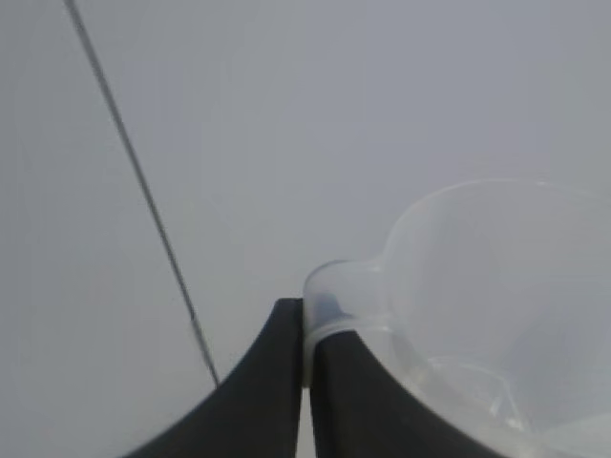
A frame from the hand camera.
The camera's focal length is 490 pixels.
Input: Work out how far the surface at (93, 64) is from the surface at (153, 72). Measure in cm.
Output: 4.3
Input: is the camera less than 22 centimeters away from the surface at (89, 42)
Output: no
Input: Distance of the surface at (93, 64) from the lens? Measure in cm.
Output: 35.7
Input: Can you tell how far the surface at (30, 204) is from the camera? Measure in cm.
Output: 36.1
